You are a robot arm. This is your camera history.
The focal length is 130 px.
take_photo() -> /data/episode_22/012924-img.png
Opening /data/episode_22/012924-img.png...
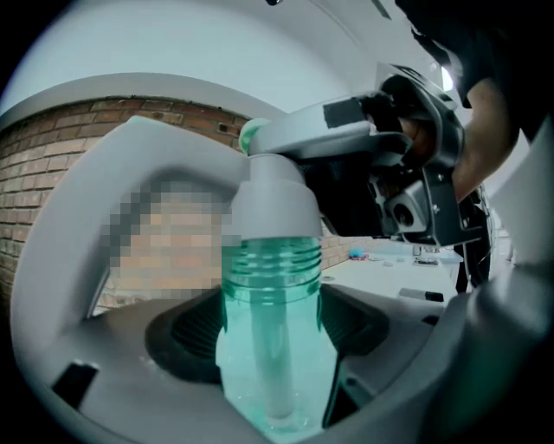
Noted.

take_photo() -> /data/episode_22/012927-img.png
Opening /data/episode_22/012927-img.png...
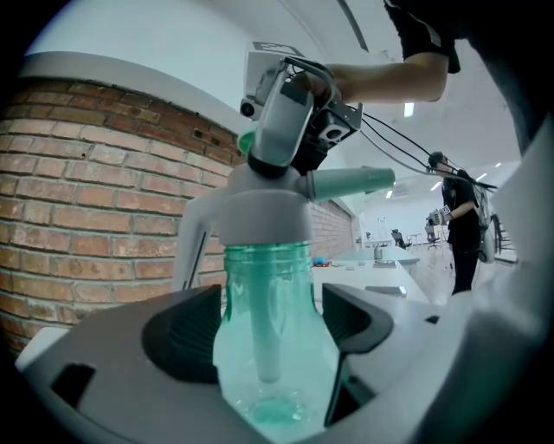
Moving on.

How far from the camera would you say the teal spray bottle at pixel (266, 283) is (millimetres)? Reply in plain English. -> I'd estimate 62 mm.
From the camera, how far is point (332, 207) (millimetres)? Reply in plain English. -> It's roughly 1549 mm from the lens.
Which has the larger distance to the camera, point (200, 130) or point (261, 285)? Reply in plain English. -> It would be point (200, 130).
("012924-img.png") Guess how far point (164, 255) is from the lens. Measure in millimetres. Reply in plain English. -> It's about 290 mm away.
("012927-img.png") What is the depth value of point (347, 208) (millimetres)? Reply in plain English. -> 1925 mm, roughly.
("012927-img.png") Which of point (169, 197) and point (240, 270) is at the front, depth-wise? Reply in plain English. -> That would be point (240, 270).
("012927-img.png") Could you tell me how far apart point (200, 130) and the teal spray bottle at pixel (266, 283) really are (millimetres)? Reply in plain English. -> 583 mm
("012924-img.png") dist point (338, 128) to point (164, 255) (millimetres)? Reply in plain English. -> 435 mm
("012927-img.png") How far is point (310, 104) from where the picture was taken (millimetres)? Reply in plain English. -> Roughly 72 mm from the viewpoint.
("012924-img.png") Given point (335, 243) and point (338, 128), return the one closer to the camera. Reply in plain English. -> Point (338, 128) sits closer.
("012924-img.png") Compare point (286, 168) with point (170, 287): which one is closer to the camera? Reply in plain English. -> Pretty sure it's point (286, 168).
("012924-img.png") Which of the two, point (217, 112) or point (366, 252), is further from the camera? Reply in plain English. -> That would be point (366, 252).
